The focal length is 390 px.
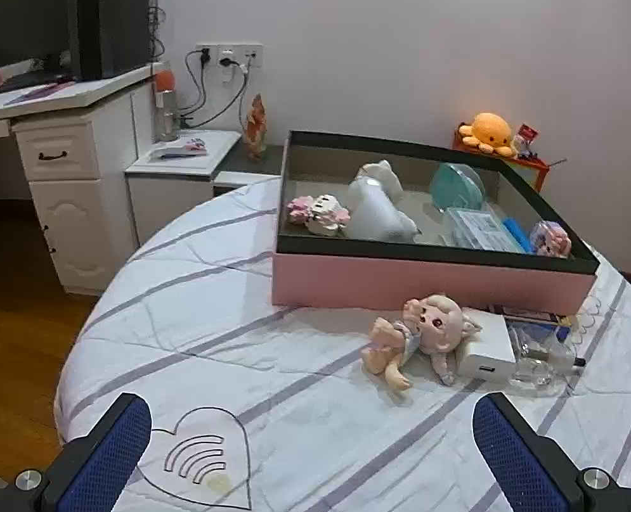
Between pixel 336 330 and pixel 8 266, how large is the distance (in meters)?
1.746

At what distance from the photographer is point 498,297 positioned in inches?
11.51

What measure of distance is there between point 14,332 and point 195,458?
4.459 ft

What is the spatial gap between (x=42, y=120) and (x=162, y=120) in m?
0.483

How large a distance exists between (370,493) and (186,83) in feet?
4.903

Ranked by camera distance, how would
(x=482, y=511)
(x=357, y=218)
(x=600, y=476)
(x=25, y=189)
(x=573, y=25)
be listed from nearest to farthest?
(x=600, y=476) → (x=482, y=511) → (x=357, y=218) → (x=573, y=25) → (x=25, y=189)

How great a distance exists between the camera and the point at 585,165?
138.3 cm

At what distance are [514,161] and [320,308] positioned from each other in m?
1.199

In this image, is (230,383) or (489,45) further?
(489,45)

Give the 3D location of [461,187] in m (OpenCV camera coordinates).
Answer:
(0.158, -0.076, 0.401)

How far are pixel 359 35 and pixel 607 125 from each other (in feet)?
3.646

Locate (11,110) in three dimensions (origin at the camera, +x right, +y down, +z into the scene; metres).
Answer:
(-0.899, -0.457, 0.845)

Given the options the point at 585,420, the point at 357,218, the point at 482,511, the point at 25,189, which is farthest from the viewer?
the point at 25,189

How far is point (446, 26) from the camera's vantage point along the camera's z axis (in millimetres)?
1165

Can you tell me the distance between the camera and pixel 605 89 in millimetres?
1178

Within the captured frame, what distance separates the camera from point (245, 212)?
1.297 feet

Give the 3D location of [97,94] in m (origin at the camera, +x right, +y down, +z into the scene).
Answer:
(-0.598, -0.460, 0.899)

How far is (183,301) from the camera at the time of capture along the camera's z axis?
0.279 meters

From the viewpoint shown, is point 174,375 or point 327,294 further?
point 327,294

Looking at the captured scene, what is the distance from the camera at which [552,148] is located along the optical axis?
4.490 ft

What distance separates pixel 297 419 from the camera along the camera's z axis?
210mm

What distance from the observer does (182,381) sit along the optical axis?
8.72 inches

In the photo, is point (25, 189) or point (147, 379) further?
point (25, 189)
